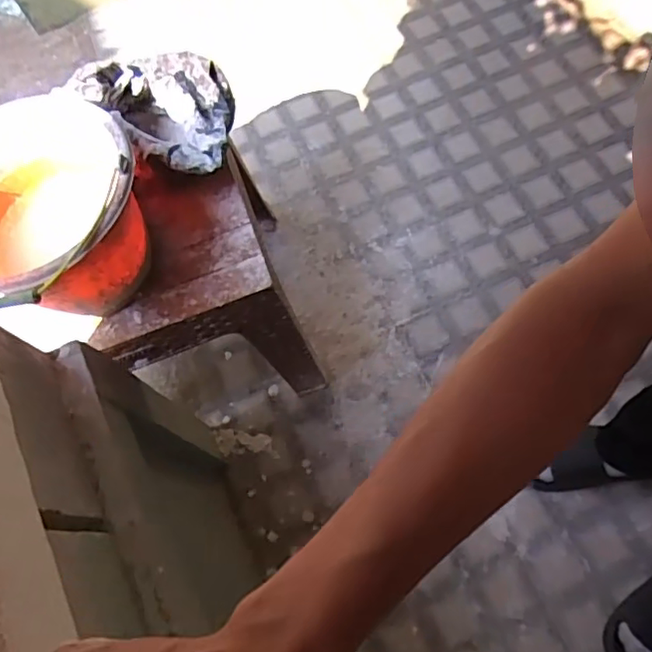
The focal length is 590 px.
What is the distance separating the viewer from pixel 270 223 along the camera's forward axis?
137.2 cm

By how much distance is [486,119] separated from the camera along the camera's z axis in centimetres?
143.4

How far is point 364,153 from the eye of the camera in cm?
144.6

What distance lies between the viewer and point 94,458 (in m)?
0.64

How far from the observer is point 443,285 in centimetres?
129.5

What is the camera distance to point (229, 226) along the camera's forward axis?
2.850 feet

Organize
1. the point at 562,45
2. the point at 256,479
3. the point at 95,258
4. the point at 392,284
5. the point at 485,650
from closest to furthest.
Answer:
the point at 95,258, the point at 485,650, the point at 256,479, the point at 392,284, the point at 562,45

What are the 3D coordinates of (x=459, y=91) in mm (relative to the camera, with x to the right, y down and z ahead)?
(342, -600, 1477)

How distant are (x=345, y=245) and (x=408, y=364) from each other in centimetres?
32.2

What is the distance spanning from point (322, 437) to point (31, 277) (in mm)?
705

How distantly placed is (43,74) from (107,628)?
1531 millimetres

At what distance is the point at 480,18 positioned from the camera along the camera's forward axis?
1534mm

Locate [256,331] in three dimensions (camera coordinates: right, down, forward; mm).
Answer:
(-110, 7, 930)

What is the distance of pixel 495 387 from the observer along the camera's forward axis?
293 mm

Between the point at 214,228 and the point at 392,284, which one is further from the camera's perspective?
the point at 392,284

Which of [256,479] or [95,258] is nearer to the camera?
[95,258]

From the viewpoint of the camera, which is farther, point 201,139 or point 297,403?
point 297,403

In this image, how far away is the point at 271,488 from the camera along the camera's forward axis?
1166 mm

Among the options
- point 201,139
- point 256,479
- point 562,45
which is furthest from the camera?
point 562,45

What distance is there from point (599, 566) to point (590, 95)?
1.08m

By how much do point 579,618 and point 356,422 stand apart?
1.709ft

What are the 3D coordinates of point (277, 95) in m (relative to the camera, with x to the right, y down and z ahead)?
(-0.196, -0.934, 2.356)

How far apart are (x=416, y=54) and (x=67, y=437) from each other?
129.2 centimetres
